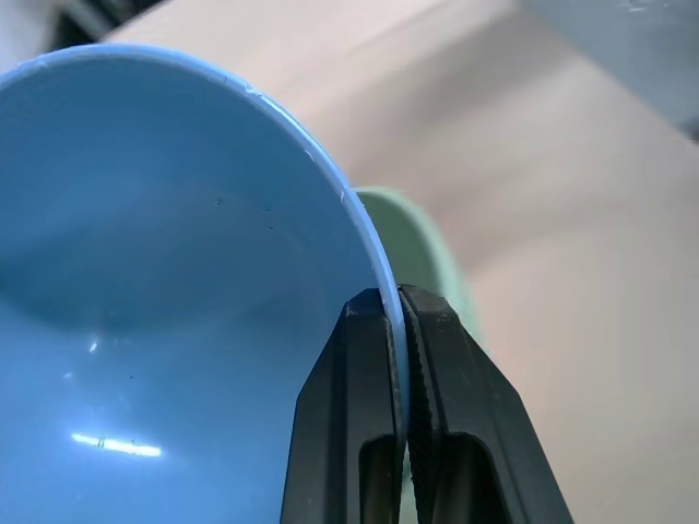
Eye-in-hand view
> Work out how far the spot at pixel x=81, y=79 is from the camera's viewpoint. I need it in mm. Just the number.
87
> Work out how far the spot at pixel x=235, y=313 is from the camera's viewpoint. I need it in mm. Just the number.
124
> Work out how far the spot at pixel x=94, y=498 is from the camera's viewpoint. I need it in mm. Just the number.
125
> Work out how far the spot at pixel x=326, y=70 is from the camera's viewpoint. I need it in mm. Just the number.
328
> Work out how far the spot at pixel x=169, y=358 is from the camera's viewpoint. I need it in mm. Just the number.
133
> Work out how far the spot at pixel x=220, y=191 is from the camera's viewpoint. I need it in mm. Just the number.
114
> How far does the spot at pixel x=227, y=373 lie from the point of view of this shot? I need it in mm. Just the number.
126
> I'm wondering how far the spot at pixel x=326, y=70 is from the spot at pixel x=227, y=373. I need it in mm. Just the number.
271
